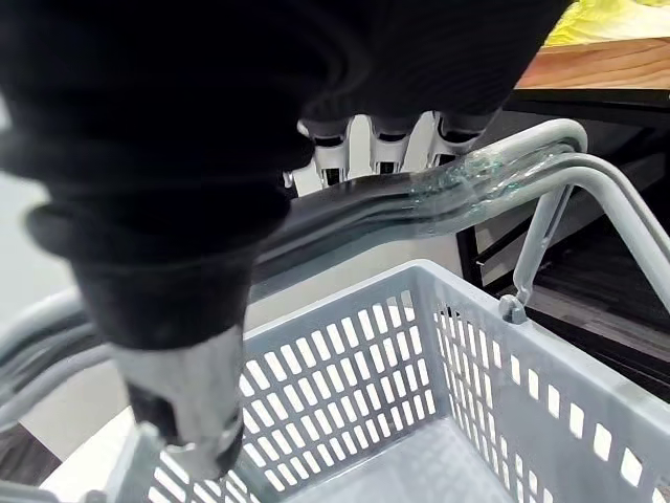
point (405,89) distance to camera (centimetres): 7.0
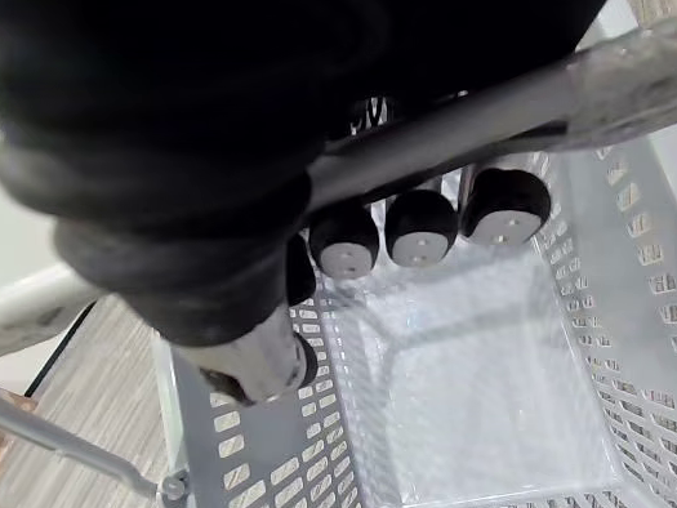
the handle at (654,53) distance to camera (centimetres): 6.2
